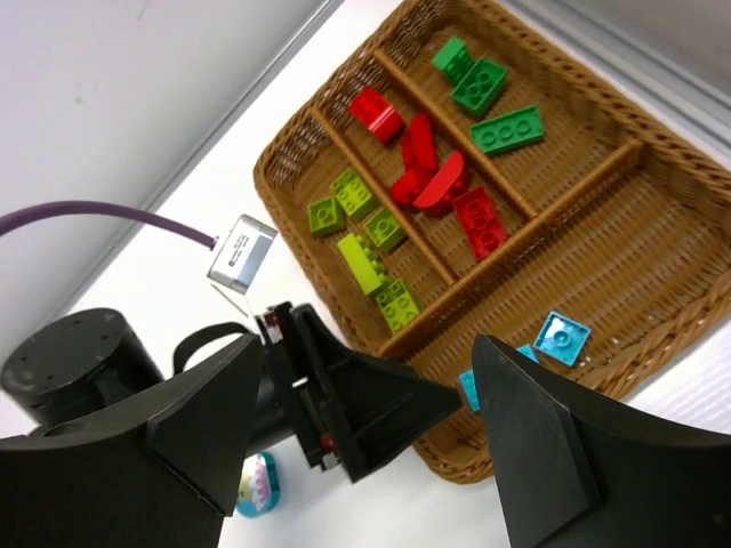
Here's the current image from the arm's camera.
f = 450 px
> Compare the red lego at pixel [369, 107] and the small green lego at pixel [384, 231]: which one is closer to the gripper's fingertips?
The small green lego.
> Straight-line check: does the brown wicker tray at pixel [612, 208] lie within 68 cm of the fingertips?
Yes.
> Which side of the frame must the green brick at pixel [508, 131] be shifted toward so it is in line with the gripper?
Left.
